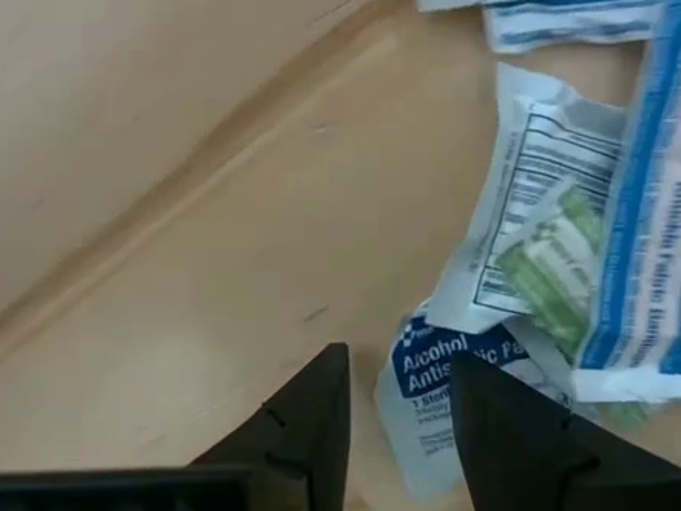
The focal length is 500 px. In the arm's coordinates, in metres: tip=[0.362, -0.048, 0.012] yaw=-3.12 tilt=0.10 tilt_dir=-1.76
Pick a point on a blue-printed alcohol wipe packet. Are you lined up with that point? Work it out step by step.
Blue-printed alcohol wipe packet: at (413, 379)
Where the gripper would land: (402, 363)
Error right in the image ≈ 0.003 m
Error up in the image ≈ -0.004 m
Image right, in the arm's axes = (cos(yaw), sin(yaw)) = (cos(-3.12), sin(-3.12)) = (-1.000, -0.022)
Image up, in the arm's axes = (-sin(yaw), cos(yaw)) = (0.022, -1.000)
Move = error right × image right + error up × image up = 0.003 × (-1.000, -0.022) + (-0.004) × (0.022, -1.000) = (-0.003, 0.004) m
Target = tip + move = (0.362, -0.048) + (-0.003, 0.004) = (0.359, -0.044) m
Distance to move = √((-0.003)² + 0.004²) = 0.005 m
Lined up (within 0.02 m)? 0.005 < 0.02, so yes
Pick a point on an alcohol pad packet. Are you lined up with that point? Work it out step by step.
Alcohol pad packet: at (561, 130)
Where the gripper would land: (402, 363)
Error right in the image ≈ 0.029 m
Error up in the image ≈ 0.050 m
Image right, in the arm's axes = (cos(yaw), sin(yaw)) = (cos(-3.12), sin(-3.12)) = (-1.000, -0.022)
Image up, in the arm's axes = (-sin(yaw), cos(yaw)) = (0.022, -1.000)
Move = error right × image right + error up × image up = 0.029 × (-1.000, -0.022) + 0.050 × (0.022, -1.000) = (-0.028, -0.051) m
Target = tip + move = (0.362, -0.048) + (-0.028, -0.051) = (0.334, -0.099) m
Distance to move = √((-0.028)² + (-0.051)²) = 0.058 m
Lined up (within 0.02 m)? 0.058 ≥ 0.02, so no
